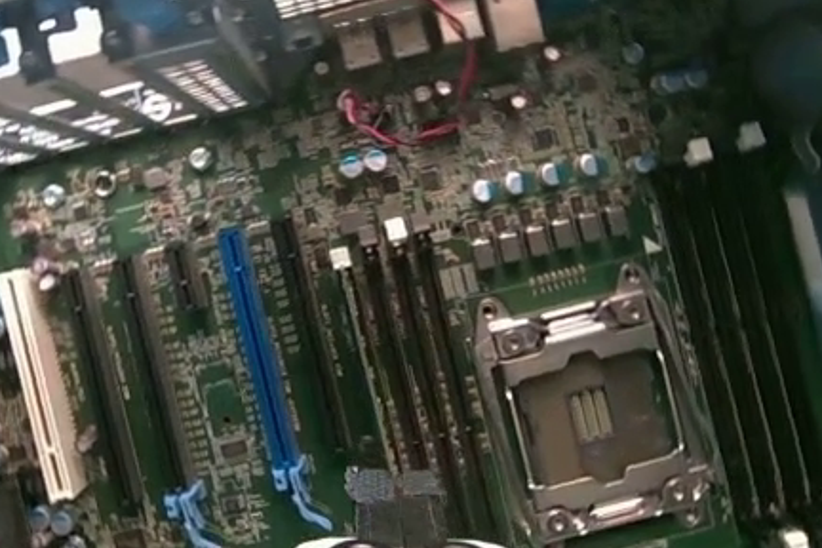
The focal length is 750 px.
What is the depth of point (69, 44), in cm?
18.1
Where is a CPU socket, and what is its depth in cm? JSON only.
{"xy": [585, 389], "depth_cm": 28.4}
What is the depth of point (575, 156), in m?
0.288
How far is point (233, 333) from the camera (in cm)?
28.8
